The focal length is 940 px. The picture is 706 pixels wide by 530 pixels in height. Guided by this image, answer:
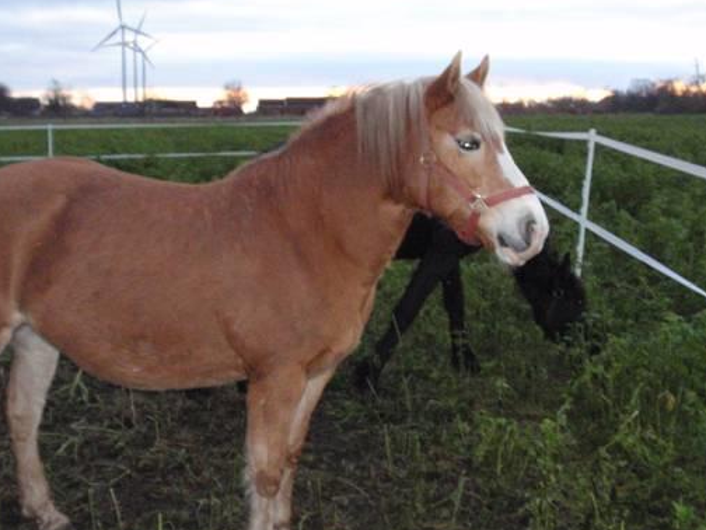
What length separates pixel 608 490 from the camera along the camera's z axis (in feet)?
13.4

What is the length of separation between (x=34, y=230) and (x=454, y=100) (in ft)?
5.34

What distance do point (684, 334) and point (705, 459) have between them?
803 millimetres

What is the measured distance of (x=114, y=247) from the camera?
344 centimetres

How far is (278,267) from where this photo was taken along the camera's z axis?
3.36 metres

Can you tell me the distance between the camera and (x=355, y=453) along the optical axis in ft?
15.6

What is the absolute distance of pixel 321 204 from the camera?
343 cm

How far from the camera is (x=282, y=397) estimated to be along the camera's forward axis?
10.9ft

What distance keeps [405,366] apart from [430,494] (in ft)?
5.84

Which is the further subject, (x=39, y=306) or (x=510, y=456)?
(x=510, y=456)

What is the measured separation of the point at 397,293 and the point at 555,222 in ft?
13.6

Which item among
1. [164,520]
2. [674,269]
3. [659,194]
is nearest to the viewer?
[164,520]

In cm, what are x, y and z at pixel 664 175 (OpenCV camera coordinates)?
(459, -131, 1393)

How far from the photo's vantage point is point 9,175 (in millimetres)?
3661

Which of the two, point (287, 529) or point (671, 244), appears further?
point (671, 244)

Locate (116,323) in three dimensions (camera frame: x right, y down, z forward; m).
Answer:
(-0.86, 0.21, 3.39)

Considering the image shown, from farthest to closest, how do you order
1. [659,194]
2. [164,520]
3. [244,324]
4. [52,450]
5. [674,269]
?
[659,194] > [674,269] > [52,450] > [164,520] > [244,324]

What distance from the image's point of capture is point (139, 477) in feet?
14.4

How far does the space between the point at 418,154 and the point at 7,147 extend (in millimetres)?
16598

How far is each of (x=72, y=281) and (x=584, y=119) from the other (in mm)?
43704

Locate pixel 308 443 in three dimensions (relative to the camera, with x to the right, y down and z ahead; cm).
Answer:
(-23, 93, 487)

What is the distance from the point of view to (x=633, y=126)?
106 ft

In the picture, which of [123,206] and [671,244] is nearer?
[123,206]
